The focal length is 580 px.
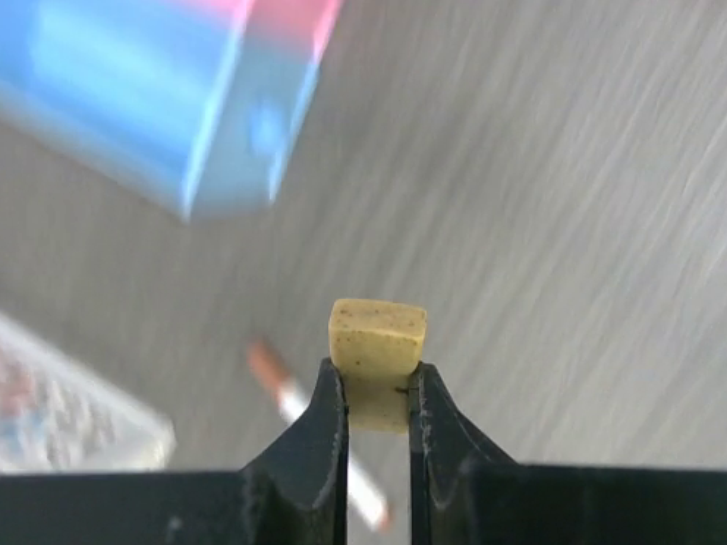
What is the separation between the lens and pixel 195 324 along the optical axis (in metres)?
0.342

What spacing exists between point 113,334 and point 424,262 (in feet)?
0.655

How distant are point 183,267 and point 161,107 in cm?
8.9

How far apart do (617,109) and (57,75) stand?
305mm

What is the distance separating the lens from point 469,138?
0.923ft

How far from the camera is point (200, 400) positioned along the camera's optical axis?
13.69 inches

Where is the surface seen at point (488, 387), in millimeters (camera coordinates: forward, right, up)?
(294, 65, -60)

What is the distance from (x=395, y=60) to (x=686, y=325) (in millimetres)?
190

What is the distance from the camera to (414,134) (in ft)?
0.949

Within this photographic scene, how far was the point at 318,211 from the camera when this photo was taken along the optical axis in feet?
1.016

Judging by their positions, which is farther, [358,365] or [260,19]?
[260,19]

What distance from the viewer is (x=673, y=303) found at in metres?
0.262

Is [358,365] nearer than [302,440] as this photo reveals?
No

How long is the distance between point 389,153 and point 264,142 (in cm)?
6.2

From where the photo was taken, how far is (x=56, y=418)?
0.343 metres

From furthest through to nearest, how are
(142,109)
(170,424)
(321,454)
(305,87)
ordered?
(170,424), (142,109), (305,87), (321,454)

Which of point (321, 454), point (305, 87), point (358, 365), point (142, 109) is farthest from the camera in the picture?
point (142, 109)

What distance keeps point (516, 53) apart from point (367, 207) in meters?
0.103

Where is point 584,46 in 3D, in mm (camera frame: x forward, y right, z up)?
(261, 101, 103)

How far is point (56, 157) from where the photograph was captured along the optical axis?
0.355m

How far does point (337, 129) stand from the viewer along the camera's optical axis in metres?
0.301

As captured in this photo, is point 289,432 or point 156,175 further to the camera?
point 156,175

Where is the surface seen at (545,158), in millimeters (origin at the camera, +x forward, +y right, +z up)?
(272, 87, 54)
